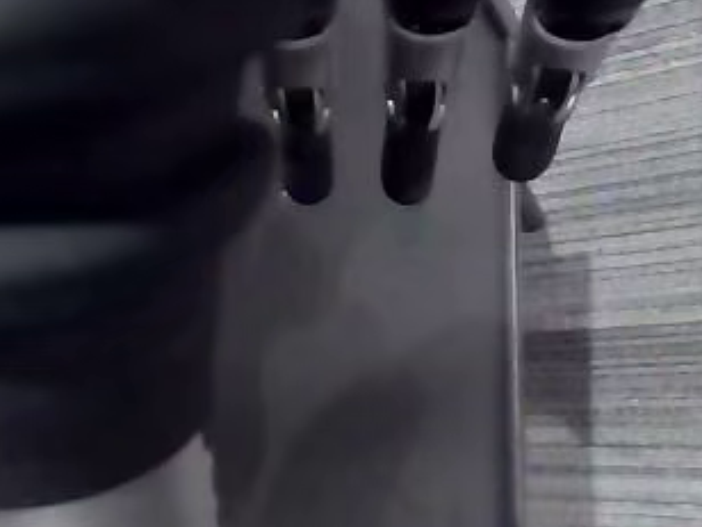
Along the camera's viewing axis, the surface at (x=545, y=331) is 64 cm out.
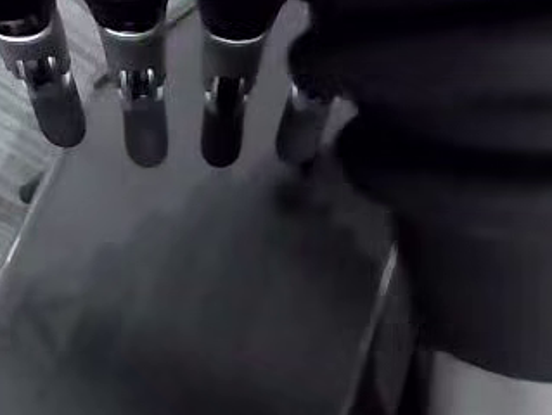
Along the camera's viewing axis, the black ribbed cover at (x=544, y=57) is 5 cm out.
